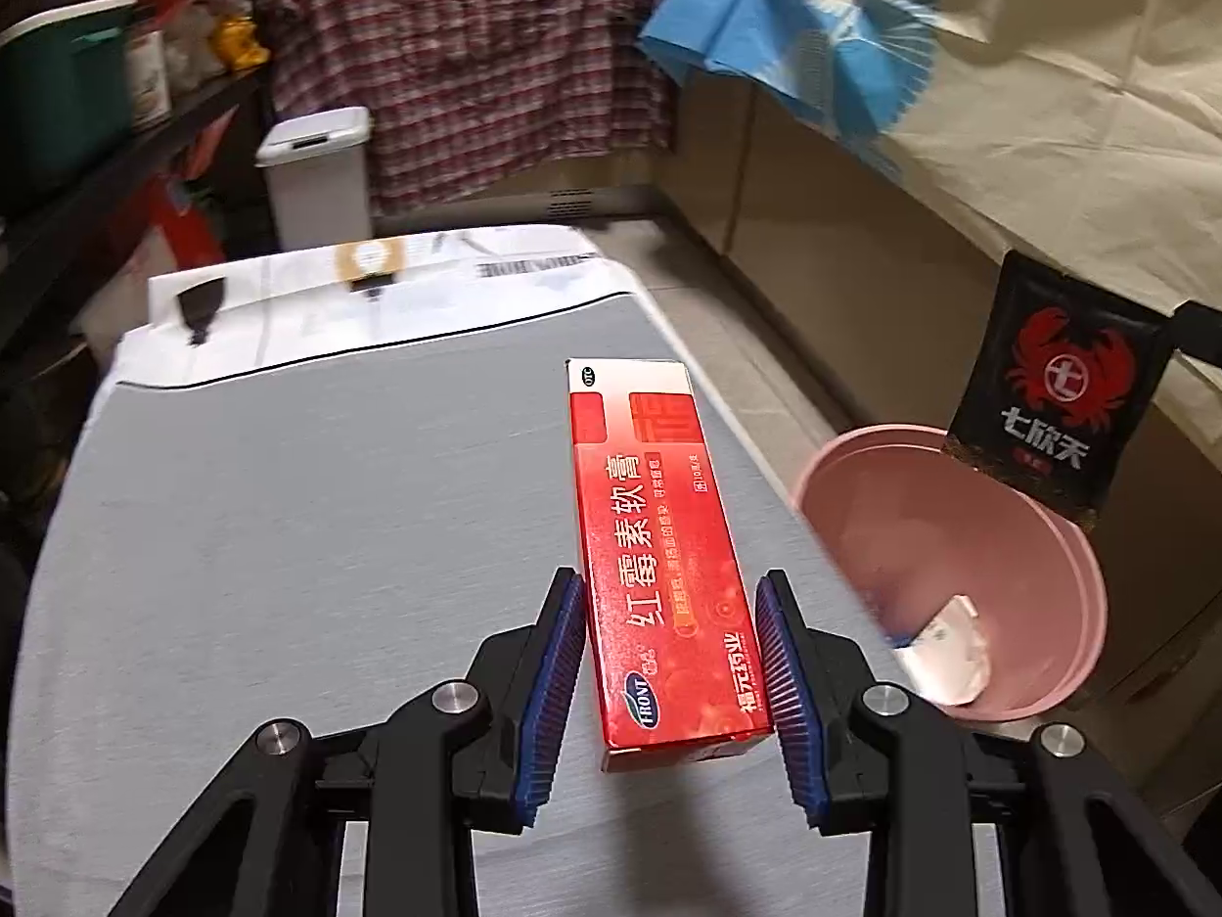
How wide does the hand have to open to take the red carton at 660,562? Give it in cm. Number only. 3
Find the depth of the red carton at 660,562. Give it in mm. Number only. 126
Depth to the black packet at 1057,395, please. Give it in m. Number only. 0.19
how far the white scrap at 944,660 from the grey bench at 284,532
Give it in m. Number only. 0.54
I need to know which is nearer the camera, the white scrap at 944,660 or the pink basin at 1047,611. pink basin
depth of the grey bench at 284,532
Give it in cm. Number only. 27
